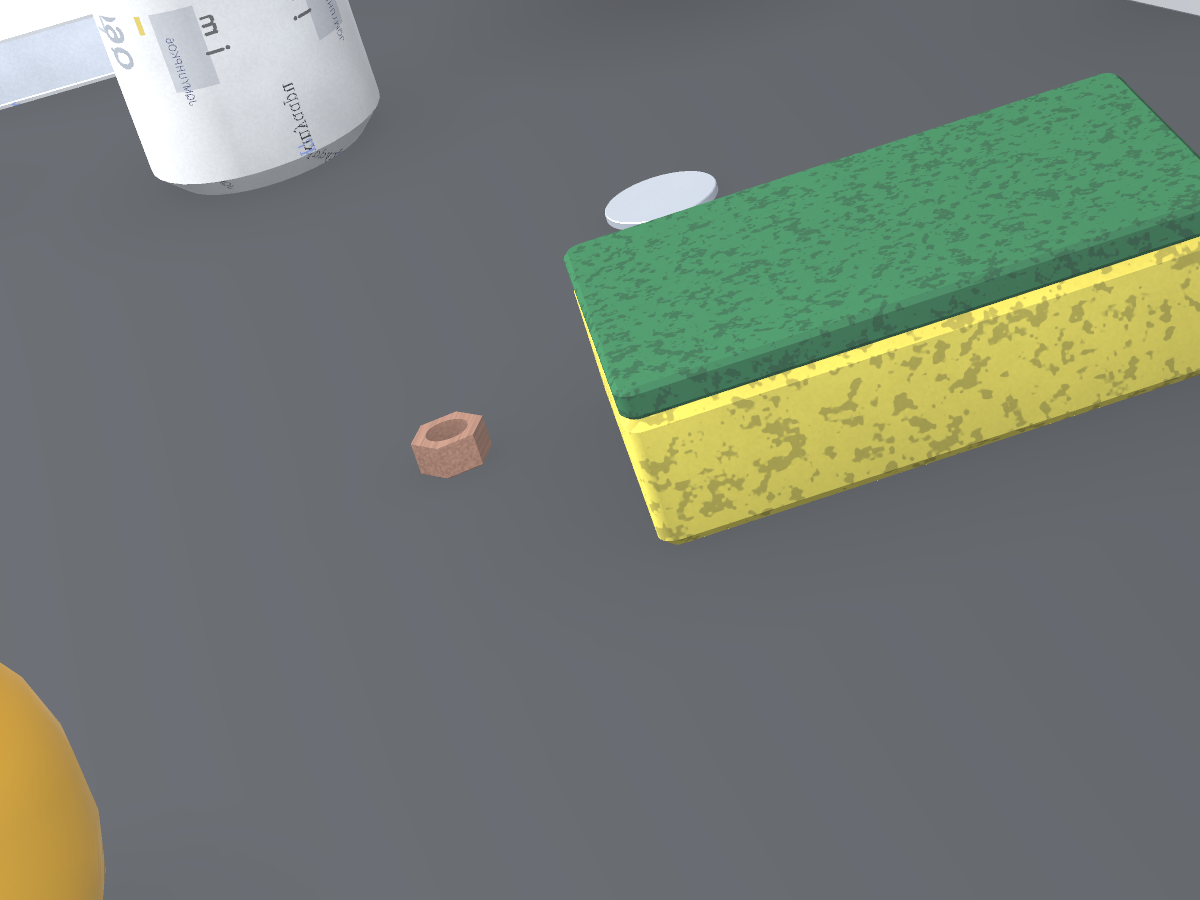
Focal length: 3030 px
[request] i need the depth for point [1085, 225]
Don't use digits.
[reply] Fifty-two centimetres.
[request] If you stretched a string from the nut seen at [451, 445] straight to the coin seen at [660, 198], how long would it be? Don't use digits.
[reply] Eleven centimetres.
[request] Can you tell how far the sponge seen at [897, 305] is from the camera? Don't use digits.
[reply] Fifty-one centimetres.
